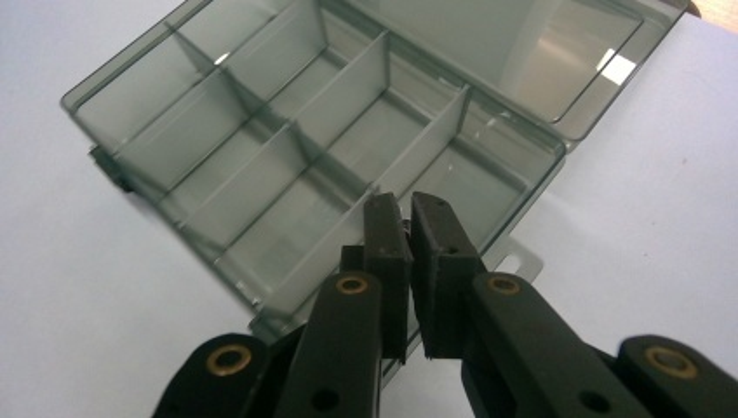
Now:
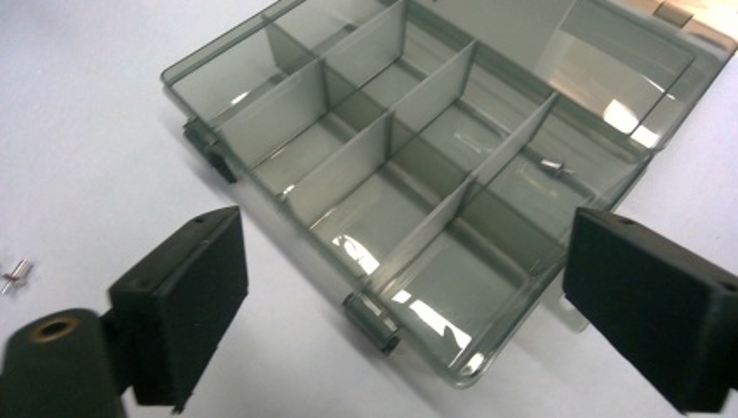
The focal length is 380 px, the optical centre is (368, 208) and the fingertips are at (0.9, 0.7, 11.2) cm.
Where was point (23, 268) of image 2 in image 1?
out of view
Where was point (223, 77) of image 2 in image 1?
[145, 88]
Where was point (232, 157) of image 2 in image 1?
[143, 181]
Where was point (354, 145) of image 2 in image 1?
[257, 160]
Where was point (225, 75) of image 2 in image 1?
[146, 86]
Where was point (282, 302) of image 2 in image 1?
[208, 322]
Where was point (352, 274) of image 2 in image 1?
[248, 302]
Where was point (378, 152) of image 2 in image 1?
[296, 159]
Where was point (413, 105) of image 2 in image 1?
[318, 112]
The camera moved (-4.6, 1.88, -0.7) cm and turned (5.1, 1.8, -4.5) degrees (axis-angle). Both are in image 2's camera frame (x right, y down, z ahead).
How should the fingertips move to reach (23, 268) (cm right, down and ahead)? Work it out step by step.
Match in image 1: out of view, so can't triangulate
Depth by eye ≈ 18.6 cm
Right of the camera ≈ -17.1 cm
Down from the camera ≈ 2.9 cm
Offset = (right, down, depth) − fingertips = (-17.1, 2.9, 18.6) − (0.9, 0.7, 11.2) = (-18.0, 2.2, 7.4) cm
Is that point where the fingertips would close? no
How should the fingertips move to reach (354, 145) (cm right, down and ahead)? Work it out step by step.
Match in image 1: (257, 160)
Lens distortion: small
With the camera's turn undone = (257, 160) rotated by (-5.1, -1.8, 4.5) degrees = (248, 185)
Disparity in x = 248 − 354 = -106 px
Pixels from centre = 248 − 368 = -120 px
Depth = (focal length × move right − pixels from centre × move ahead) ÷ disparity = (380 × (-4.6) − (-120) × (-0.7)) ÷ (-106) = (-1748 − 84) ÷ (-106) = -1832 ÷ (-106) = 17.3 cm
Right of the camera = (x − centre x) × depth ÷ focal length = (354 − 368) × 17.3 ÷ 380 = -0.6 cm
Down from the camera = (y − centre y) × depth ÷ focal length = (145 − 208) × 17.3 ÷ 380 = -2.9 cm
Offset = (right, down, depth) − fingertips = (-0.6, -2.9, 17.3) − (0.9, 0.7, 11.2) = (-1.5, -3.6, 6.1) cm
Is that point where the fingertips would close? no
